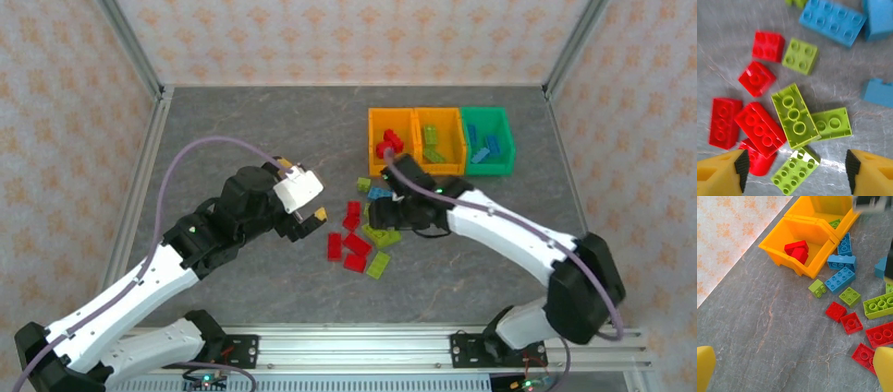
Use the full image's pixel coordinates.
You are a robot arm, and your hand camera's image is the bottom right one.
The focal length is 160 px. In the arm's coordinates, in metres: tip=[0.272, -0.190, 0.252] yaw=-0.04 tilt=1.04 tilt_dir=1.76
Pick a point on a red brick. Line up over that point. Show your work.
Red brick: pixel (865, 355)
Where the gripper would land: (846, 379)
Gap right in the picture ≈ 0.041 m
Gap up in the picture ≈ 0.036 m
Picture right, in the arm's axes = (cos(yaw), sin(yaw)) = (cos(-0.04), sin(-0.04)) = (0.999, -0.040)
Picture up, in the arm's axes = (-sin(yaw), cos(yaw)) = (0.040, 0.999)
Move = gap right × picture right + gap up × picture up = 0.041 × (0.999, -0.040) + 0.036 × (0.040, 0.999) = (0.042, 0.034) m
New position = tip + move = (0.272, -0.190) + (0.042, 0.034) = (0.314, -0.156) m
Distance to move = √(0.042² + 0.034²) = 0.054 m
Lined up to begin with (within 0.02 m)? 0.054 ≥ 0.02, so no
